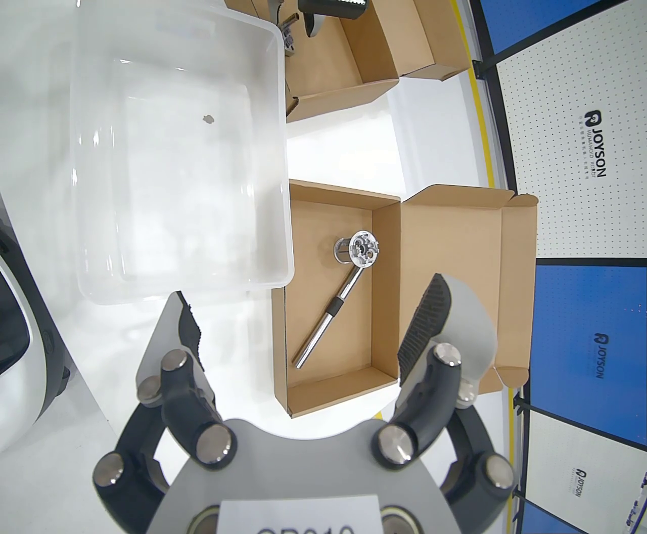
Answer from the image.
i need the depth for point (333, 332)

approximately 42.3 centimeters

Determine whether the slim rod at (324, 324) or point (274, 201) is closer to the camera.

point (274, 201)

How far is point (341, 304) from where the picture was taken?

approximately 41.2 centimeters

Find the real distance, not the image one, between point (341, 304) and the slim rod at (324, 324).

approximately 4.3 centimeters

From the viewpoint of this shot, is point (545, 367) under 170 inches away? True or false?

true

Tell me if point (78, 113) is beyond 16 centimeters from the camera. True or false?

true

